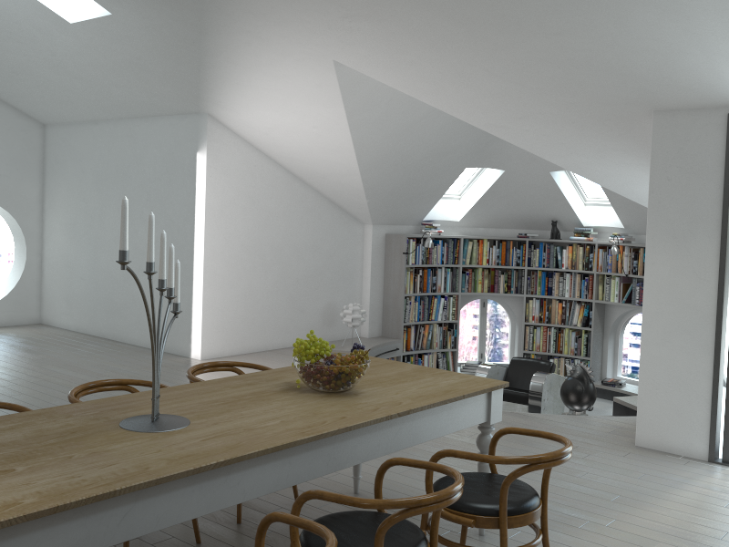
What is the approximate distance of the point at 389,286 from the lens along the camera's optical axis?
419 inches

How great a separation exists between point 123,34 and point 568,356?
274 inches

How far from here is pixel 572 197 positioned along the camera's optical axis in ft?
34.8

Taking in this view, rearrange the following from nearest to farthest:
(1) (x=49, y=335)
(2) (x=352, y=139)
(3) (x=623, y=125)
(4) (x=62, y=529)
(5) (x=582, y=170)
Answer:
(4) (x=62, y=529) < (3) (x=623, y=125) < (5) (x=582, y=170) < (2) (x=352, y=139) < (1) (x=49, y=335)

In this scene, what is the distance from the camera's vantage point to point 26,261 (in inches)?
416

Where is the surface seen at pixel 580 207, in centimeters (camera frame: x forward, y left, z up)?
(1079, -289, 89)

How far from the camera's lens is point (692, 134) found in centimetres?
561

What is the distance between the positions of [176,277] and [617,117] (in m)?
3.94

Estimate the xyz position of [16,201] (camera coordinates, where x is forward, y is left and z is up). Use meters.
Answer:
(10.40, 4.46, 0.93)

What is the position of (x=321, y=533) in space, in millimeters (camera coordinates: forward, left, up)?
(2379, 126, -757)

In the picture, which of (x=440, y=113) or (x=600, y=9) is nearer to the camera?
(x=600, y=9)

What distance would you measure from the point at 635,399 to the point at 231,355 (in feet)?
14.0

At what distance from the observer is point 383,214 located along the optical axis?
1025 cm

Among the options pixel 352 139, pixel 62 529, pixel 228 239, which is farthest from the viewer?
pixel 228 239

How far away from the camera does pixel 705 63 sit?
16.6ft

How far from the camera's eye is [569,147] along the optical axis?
672cm

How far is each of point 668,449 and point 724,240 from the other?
1552 millimetres

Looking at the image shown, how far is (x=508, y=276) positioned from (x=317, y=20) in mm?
5972

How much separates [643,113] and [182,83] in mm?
4397

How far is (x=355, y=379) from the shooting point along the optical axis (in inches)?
145

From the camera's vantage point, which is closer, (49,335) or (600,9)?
(600,9)

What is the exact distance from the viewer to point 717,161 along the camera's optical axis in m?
5.50

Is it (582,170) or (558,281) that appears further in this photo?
(558,281)
